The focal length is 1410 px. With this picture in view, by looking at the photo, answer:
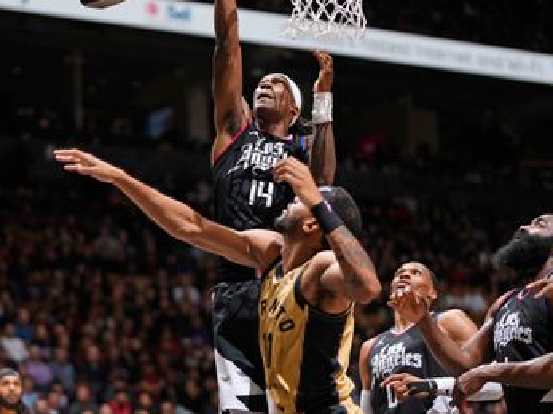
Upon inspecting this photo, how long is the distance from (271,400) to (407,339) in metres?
1.49

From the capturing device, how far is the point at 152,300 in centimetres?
2235

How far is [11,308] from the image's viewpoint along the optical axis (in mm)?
20616

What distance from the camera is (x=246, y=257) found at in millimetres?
6194

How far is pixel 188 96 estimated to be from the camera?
29556mm

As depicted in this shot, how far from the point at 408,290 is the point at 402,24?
2207 centimetres

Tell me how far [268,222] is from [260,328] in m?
0.77

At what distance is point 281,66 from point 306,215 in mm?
23697

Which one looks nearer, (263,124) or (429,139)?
(263,124)

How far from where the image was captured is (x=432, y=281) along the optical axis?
21.8 feet

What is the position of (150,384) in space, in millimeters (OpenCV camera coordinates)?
(-1766, 2493, 19663)

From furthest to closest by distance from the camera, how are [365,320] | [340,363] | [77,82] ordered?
[77,82] → [365,320] → [340,363]

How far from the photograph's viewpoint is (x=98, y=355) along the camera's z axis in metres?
19.7

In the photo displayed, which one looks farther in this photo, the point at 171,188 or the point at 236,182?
the point at 171,188

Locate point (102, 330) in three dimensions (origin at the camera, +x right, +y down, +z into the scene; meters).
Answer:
(-2.60, 1.85, 20.95)

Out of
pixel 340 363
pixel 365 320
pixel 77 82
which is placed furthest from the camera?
pixel 77 82

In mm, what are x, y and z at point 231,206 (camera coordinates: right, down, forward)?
(-206, -3, 6497)

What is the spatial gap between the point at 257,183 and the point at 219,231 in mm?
458

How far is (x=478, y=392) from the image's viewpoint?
249 inches

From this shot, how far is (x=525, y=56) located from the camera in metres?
28.1

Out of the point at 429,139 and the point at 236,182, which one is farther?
the point at 429,139

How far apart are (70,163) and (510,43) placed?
24001mm

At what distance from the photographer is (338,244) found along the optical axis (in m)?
5.13
